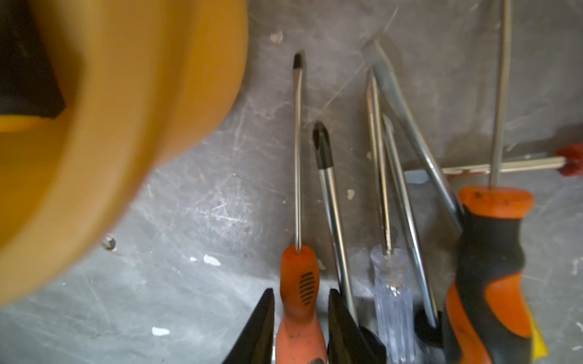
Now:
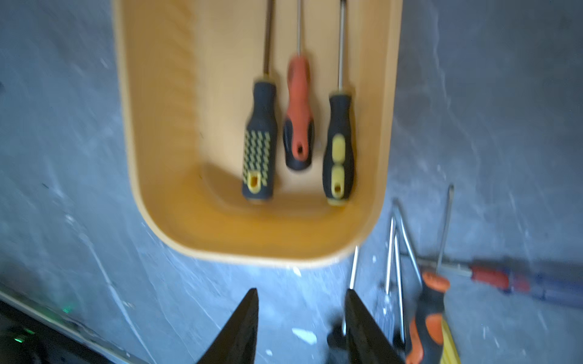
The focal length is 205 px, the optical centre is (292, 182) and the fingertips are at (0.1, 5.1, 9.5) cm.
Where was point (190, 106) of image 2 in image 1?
out of view
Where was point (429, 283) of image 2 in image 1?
[484, 211]
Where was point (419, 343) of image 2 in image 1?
[478, 342]
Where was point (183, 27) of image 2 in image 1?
out of view
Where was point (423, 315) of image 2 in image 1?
[478, 282]
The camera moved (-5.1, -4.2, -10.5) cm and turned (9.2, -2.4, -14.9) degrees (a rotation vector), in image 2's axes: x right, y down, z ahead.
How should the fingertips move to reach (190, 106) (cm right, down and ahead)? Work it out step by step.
Same point in image 1: out of view, so can't triangulate
Depth by eye: about 18.5 cm
Right of the camera: about -9.3 cm
Down from the camera: about -6.4 cm
From the fingertips = (right, down, depth) - fingertips = (-9.3, -6.4, 18.5) - (0.1, 5.1, 9.5) = (-9.4, -11.5, 9.0) cm
Between the fingers? no
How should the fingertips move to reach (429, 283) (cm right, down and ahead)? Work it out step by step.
Same point in image 1: (484, 211)
Lens distortion: small
Without the rotation = (484, 211) rotated by (-9.2, 2.4, 14.9) degrees = (493, 303)
Disparity in x = 493 - 429 = 64 px
Pixels from centre = 493 - 292 = 201 px
Depth = (focal length * move right - pixels from centre * move ahead) / disparity = (205 * (-5.1) - 201 * (-10.5)) / 64 = (-1045.5 - (-2110.5)) / 64 = 1065 / 64 = 16.6 cm
Right of the camera: about 11.1 cm
Down from the camera: about 7.7 cm
From the fingertips = (right, down, depth) - fingertips = (11.1, 7.7, 16.6) - (0.1, 5.1, 9.5) = (11.0, 2.6, 7.1) cm
Between the fingers? no
